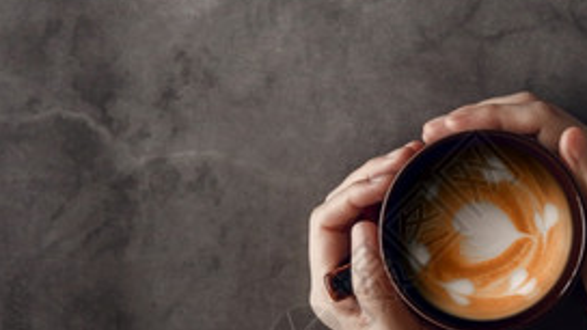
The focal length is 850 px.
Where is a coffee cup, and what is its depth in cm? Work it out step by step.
Location: (480, 234)
Endpoints: (329, 290), (579, 195)
Size in the image = sqrt((579 - 329)^2 + (290 - 195)^2) = 267 px
Actual size: about 12.4 cm
Depth = focal length * actual size / size in the image = 850 * 12.4 / 267 = 39.5 cm
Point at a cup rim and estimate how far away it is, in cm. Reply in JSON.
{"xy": [555, 285], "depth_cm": 36.3}
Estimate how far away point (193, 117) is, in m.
0.51
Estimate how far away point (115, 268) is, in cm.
50.8
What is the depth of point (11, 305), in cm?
51.0
